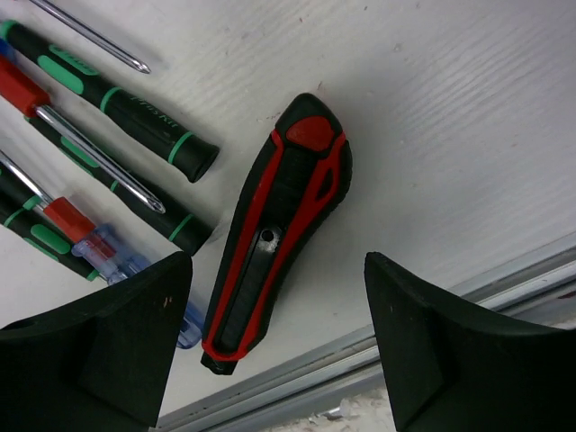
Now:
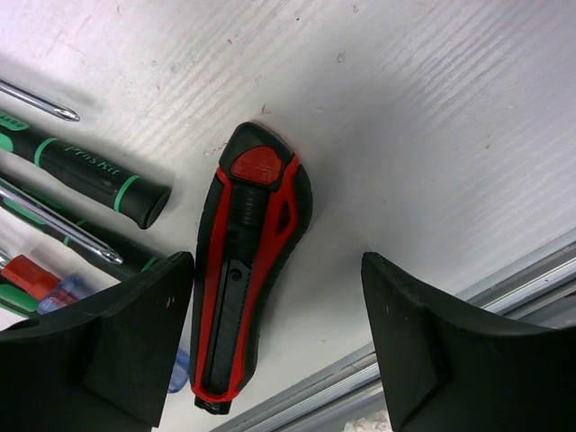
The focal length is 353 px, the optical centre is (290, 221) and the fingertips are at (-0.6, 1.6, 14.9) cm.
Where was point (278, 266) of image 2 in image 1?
[311, 231]
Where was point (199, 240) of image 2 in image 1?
[241, 197]
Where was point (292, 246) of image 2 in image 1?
[327, 213]
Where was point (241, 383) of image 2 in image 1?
[252, 344]
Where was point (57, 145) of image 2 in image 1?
[124, 93]
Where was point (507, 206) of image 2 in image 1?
[522, 202]
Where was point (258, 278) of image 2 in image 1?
[290, 240]
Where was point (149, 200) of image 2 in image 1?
[202, 155]
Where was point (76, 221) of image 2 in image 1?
[125, 169]
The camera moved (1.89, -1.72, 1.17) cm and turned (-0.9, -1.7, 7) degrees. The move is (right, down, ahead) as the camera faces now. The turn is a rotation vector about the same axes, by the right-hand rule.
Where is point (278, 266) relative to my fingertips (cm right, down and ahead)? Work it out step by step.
In image 1: (311, 231)
Lens distortion: small
With the camera's turn undone = (311, 231) rotated by (0.9, 1.7, -7) degrees = (322, 222)
Parallax in x = 322 - 278 = 44 px
Pixels from centre = 322 - 290 = 32 px
Depth = (focal length * move right - pixels from centre * move ahead) / parallax = (353 * 1.89 - 32 * 1.17) / 44 = (667.17 - 37.44) / 44 = 629.73 / 44 = 14.3 cm
Right of the camera = (x - centre x) * depth / focal length = (278 - 290) * 14.3 / 353 = -0.5 cm
Down from the camera = (y - centre y) * depth / focal length = (266 - 221) * 14.3 / 353 = 1.8 cm
Offset = (right, down, depth) - fingertips = (-0.5, 1.8, 14.3) - (-0.6, 1.6, 14.9) = (0.1, 0.2, -0.6) cm
Between the fingers? yes
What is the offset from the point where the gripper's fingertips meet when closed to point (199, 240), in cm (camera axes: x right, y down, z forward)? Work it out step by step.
In image 1: (241, 197)
Lens distortion: small
With the camera's turn undone = (241, 197) rotated by (0.9, 1.7, -7) degrees = (249, 197)
Parallax in x = 249 - 199 = 50 px
Pixels from centre = 249 - 290 = -41 px
Depth = (focal length * move right - pixels from centre * move ahead) / parallax = (353 * 1.89 - (-41) * 1.17) / 50 = (667.17 - (-47.97)) / 50 = 715.14 / 50 = 14.3 cm
Right of the camera = (x - centre x) * depth / focal length = (199 - 290) * 14.3 / 353 = -3.7 cm
Down from the camera = (y - centre y) * depth / focal length = (240 - 221) * 14.3 / 353 = 0.8 cm
Offset = (right, down, depth) - fingertips = (-3.7, 0.8, 14.3) - (-0.6, 1.6, 14.9) = (-3.1, -0.8, -0.6) cm
Between the fingers? maybe
